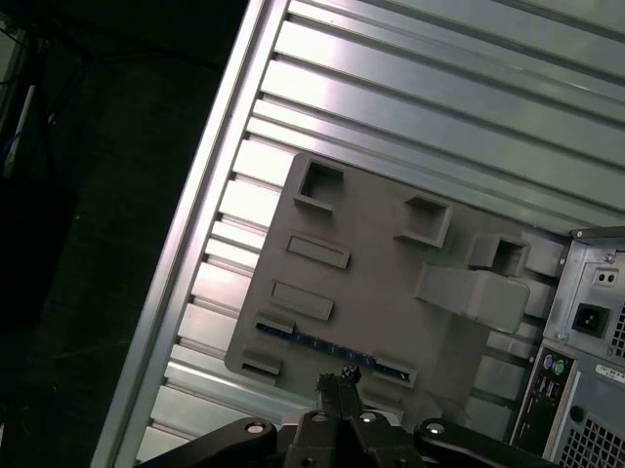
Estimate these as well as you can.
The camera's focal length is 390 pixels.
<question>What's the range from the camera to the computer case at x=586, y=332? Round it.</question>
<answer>~31 cm</answer>
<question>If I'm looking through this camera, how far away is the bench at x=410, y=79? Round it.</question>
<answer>~36 cm</answer>
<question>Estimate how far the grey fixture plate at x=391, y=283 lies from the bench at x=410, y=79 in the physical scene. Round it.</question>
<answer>~19 cm</answer>
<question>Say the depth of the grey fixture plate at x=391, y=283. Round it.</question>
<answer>~35 cm</answer>
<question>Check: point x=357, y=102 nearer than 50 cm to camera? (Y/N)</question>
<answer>Y</answer>
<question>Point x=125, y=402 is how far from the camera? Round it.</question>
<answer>~35 cm</answer>
